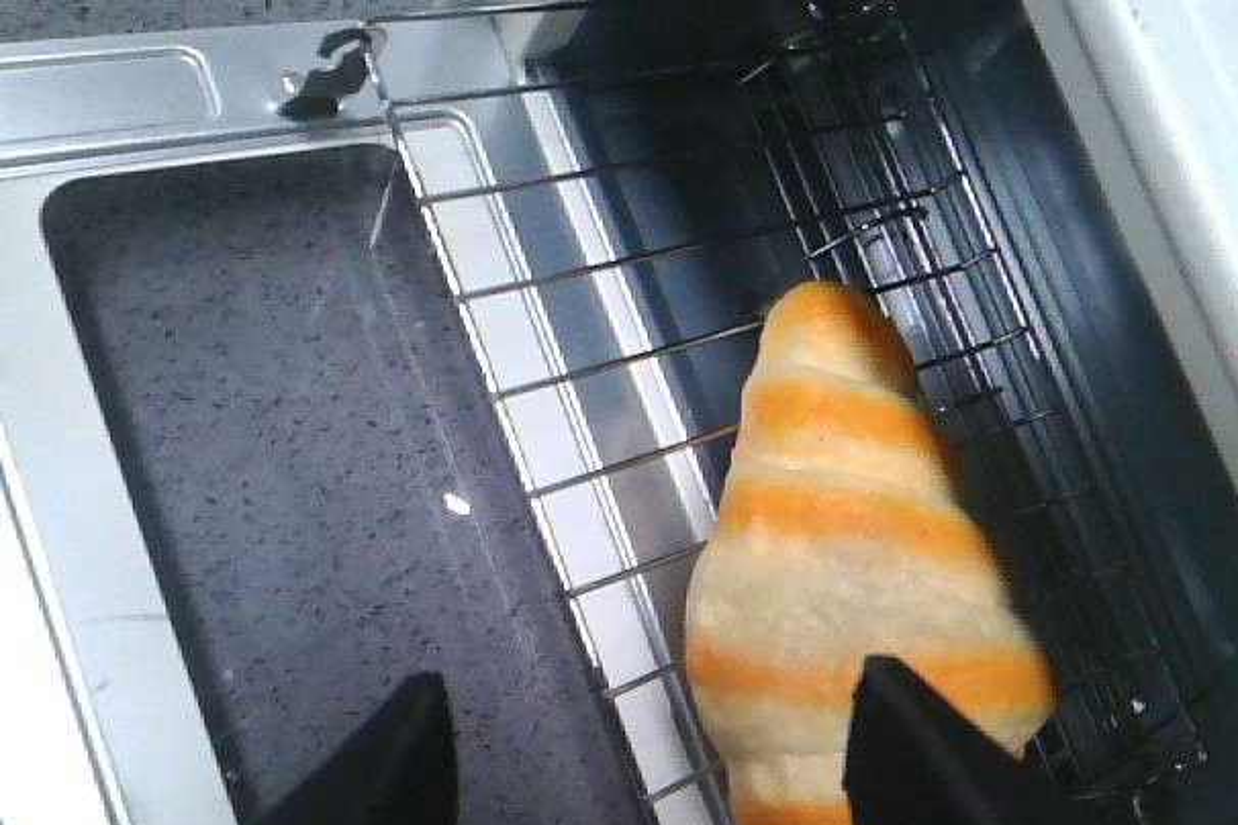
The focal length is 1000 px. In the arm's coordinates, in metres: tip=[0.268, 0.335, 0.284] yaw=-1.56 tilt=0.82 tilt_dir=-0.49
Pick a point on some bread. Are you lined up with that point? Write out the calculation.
Bread: pixel (842, 556)
Spot straight below the gripper: (375, 795)
Gap right in the image ≈ 0.073 m
Gap up in the image ≈ 0.043 m
Image right, in the arm's axes = (cos(yaw), sin(yaw)) = (cos(-1.56), sin(-1.56)) = (0.011, -1.000)
Image up, in the arm's axes = (-sin(yaw), cos(yaw)) = (1.000, 0.011)
Move = gap right * image right + gap up * image up = 0.073 * (0.011, -1.000) + 0.043 * (1.000, 0.011) = (0.044, -0.073) m
New position = tip + move = (0.268, 0.335) + (0.044, -0.073) = (0.312, 0.262) m
Distance to move = sqrt(0.044^2 + (-0.073)^2) = 0.085 m
Lined up (within 0.02 m)? 0.085 >= 0.02, so no
